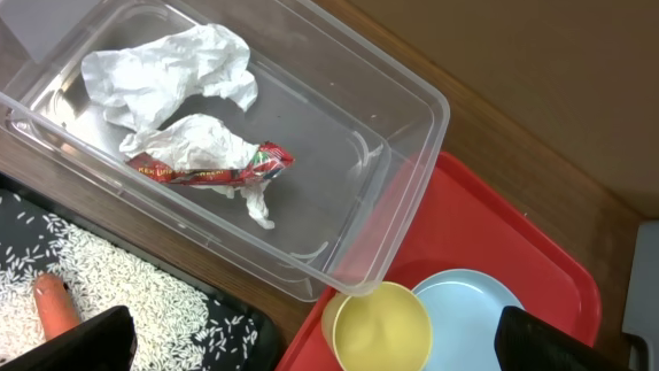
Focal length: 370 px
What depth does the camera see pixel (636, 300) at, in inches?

Roughly 18.5 inches from the viewpoint.

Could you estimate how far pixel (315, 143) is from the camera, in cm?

Roughly 38.1 centimeters from the viewpoint.

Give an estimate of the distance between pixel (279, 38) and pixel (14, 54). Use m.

Approximately 0.205 meters.

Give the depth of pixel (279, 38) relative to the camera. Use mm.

Depth: 346 millimeters.

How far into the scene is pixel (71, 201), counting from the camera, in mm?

It's about 295 millimeters away.

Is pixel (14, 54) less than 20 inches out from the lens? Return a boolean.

true

